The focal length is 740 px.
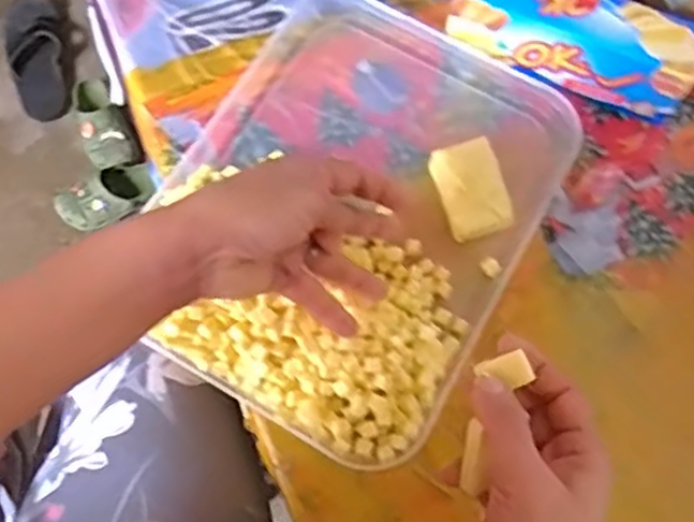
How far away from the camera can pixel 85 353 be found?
1.202 ft

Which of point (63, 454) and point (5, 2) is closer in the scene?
point (63, 454)

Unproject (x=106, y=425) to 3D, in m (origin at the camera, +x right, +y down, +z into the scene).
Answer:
(-0.172, 0.118, 0.539)

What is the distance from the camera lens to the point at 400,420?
476mm

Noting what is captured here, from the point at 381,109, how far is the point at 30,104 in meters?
1.08

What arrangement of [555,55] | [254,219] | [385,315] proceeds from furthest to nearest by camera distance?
[555,55] → [385,315] → [254,219]

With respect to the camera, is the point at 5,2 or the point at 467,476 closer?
the point at 467,476

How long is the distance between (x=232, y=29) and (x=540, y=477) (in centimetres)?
41.5

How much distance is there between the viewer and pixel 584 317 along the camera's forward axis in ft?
1.68

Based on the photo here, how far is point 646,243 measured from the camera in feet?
1.76

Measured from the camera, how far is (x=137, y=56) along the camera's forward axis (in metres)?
0.58

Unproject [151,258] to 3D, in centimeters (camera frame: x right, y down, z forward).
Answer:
(-9.5, -0.1, 36.4)

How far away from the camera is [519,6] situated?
52.3 cm

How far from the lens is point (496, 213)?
0.52 m

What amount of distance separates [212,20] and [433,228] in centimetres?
24.5

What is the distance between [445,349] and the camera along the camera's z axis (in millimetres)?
493

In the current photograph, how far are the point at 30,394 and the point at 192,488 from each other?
0.581 feet

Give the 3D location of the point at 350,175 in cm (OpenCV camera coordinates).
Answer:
(0.2, -5.1, 43.9)

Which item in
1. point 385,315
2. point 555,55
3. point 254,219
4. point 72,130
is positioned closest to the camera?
point 254,219

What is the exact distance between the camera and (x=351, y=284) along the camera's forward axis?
1.490 ft

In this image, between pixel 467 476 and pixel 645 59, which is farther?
pixel 645 59

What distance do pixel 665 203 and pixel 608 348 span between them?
0.12 metres

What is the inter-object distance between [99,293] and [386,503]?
226 millimetres
